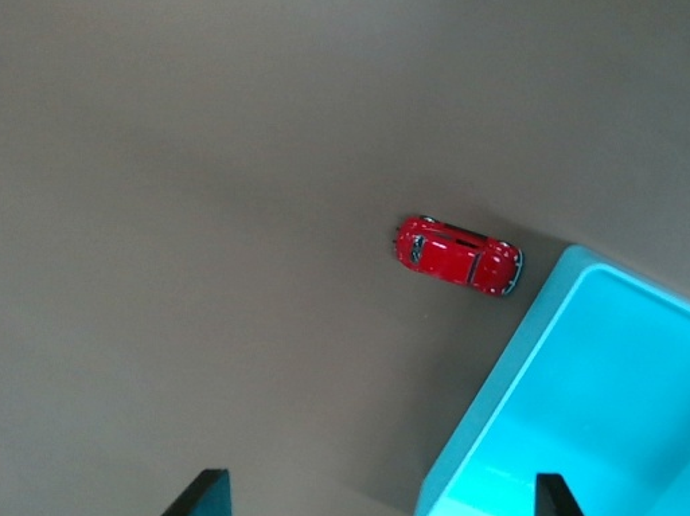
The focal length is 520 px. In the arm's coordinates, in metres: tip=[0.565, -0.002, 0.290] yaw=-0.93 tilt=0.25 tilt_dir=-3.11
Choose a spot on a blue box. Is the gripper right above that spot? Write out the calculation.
Blue box: pixel (682, 427)
Where the gripper would land: (448, 276)
Error right in the picture ≈ 0.203 m
Error up in the picture ≈ -0.148 m
Picture right, in the arm's axes = (cos(yaw), sin(yaw)) = (cos(-0.93), sin(-0.93)) = (0.598, -0.802)
Picture up, in the arm's axes = (-sin(yaw), cos(yaw)) = (0.802, 0.598)
Move = error right * picture right + error up * picture up = 0.203 * (0.598, -0.802) + (-0.148) * (0.802, 0.598) = (0.003, -0.251) m
Target = tip + move = (0.565, -0.002) + (0.003, -0.251) = (0.568, -0.253) m
Length of the move = sqrt(0.003^2 + (-0.251)^2) = 0.251 m
Lined up (within 0.02 m)? 0.251 >= 0.02, so no
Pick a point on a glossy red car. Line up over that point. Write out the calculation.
Glossy red car: pixel (459, 255)
Where the gripper would land: (448, 276)
Error right in the picture ≈ 0.008 m
Error up in the picture ≈ 0.015 m
Picture right, in the arm's axes = (cos(yaw), sin(yaw)) = (cos(-0.93), sin(-0.93)) = (0.598, -0.802)
Picture up, in the arm's axes = (-sin(yaw), cos(yaw)) = (0.802, 0.598)
Move = error right * picture right + error up * picture up = 0.008 * (0.598, -0.802) + 0.015 * (0.802, 0.598) = (0.017, 0.003) m
Target = tip + move = (0.565, -0.002) + (0.017, 0.003) = (0.582, 0.001) m
Length of the move = sqrt(0.017^2 + 0.003^2) = 0.017 m
Lined up before the move (within 0.02 m)? 0.017 < 0.02, so yes
